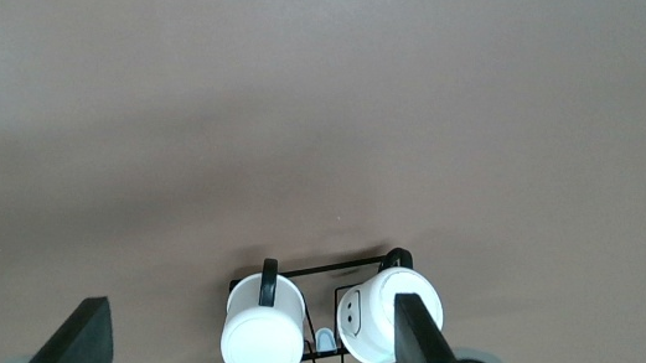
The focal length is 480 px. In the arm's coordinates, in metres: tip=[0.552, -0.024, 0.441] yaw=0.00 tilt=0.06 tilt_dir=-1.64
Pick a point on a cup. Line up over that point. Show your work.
Cup: pixel (262, 333)
Where the gripper would land: (275, 113)
Error right in the picture ≈ -0.014 m
Error up in the picture ≈ -0.208 m
Picture right, in the arm's axes = (cos(yaw), sin(yaw)) = (cos(0.00), sin(0.00)) = (1.000, 0.000)
Picture up, in the arm's axes = (-sin(yaw), cos(yaw)) = (0.000, 1.000)
Move = error right * picture right + error up * picture up = -0.014 * (1.000, 0.000) + (-0.208) * (0.000, 1.000) = (-0.014, -0.208) m
Target = tip + move = (0.552, -0.024) + (-0.014, -0.208) = (0.538, -0.232) m
Length of the move = sqrt((-0.014)^2 + (-0.208)^2) = 0.208 m
Lined up to begin with (within 0.02 m)? 0.208 >= 0.02, so no
